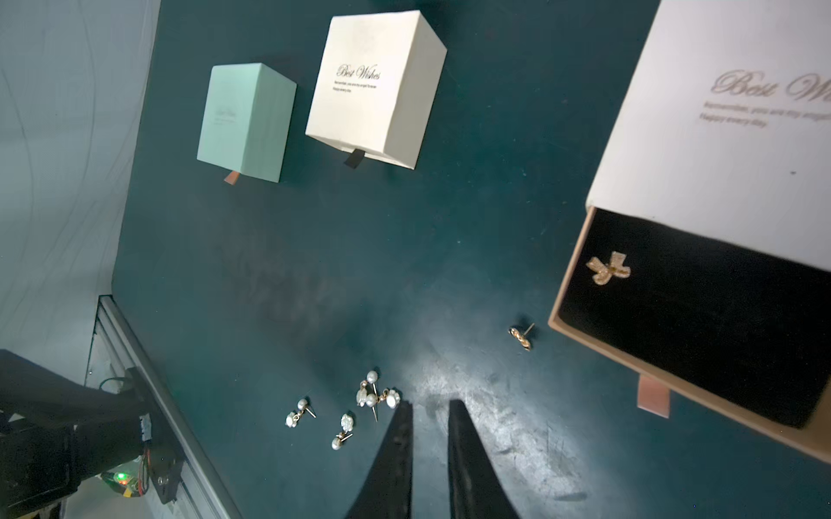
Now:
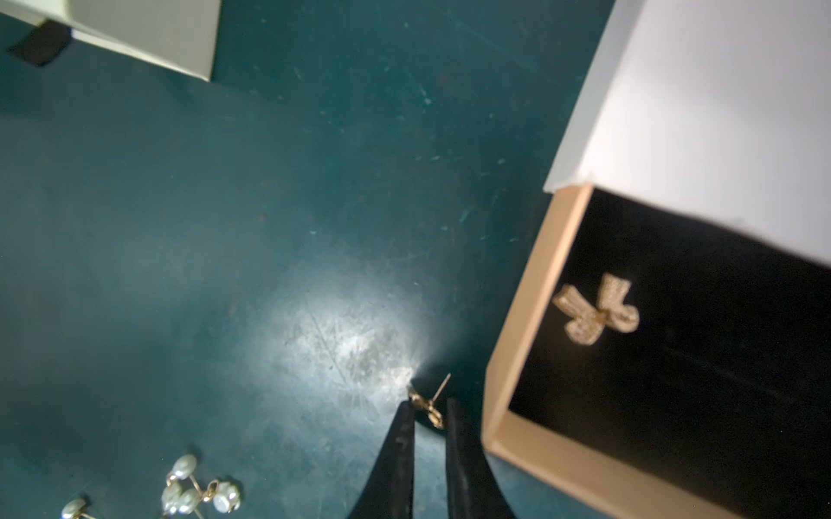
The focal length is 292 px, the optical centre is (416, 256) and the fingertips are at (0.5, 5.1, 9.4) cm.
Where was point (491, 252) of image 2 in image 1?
[558, 250]
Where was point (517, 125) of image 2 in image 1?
[572, 184]
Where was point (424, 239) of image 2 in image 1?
[519, 245]
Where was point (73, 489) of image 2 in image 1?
[303, 393]
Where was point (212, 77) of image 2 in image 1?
[415, 167]
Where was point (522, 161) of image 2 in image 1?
[575, 202]
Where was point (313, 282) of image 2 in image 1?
[455, 271]
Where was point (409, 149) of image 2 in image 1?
[513, 198]
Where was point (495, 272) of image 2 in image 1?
[561, 262]
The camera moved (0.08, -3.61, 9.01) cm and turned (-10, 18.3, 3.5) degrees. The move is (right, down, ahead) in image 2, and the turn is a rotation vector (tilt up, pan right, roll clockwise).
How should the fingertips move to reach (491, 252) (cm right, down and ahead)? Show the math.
In image 1: (558, 250)
Lens distortion: small
Without the rotation = (558, 250) rotated by (10, -18.3, -3.5) degrees = (455, 196)
Disparity in y = 196 - 252 = -56 px
Pixels from centre = 196 - 256 = -60 px
Depth = (focal length · move down - pixels from centre · move ahead) / disparity = (292 · (-3.61) - (-60) · 9.01) / (-56) = (-1054.12 - (-540.6)) / (-56) = -513.52 / (-56) = 9.2 cm
Right of the camera = (x - centre x) · depth / focal length = (491 - 416) · 9.2 / 292 = 2.4 cm
Down from the camera = (y - centre y) · depth / focal length = (252 - 256) · 9.2 / 292 = -0.1 cm
Offset = (right, down, depth) - fingertips = (2.4, -0.1, 9.2) - (0.5, 5.1, 9.4) = (1.9, -5.2, -0.2) cm
Would closing now pinch that exact spot? no
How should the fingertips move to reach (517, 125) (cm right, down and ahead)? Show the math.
In image 1: (572, 184)
Lens distortion: small
Without the rotation = (572, 184) rotated by (10, -18.3, -3.5) degrees = (466, 131)
Disparity in x = 466 - 517 = -51 px
Pixels from centre = 466 - 416 = 50 px
Depth = (focal length · move right - pixels from centre · move ahead) / disparity = (292 · 0.08 - 50 · 9.01) / (-51) = (23.36 - 450.5) / (-51) = -427.14 / (-51) = 8.4 cm
Right of the camera ≈ 2.9 cm
Down from the camera ≈ -3.5 cm
Offset = (right, down, depth) - fingertips = (2.9, -3.5, 8.4) - (0.5, 5.1, 9.4) = (2.4, -8.6, -1.0) cm
Would closing now pinch that exact spot? no
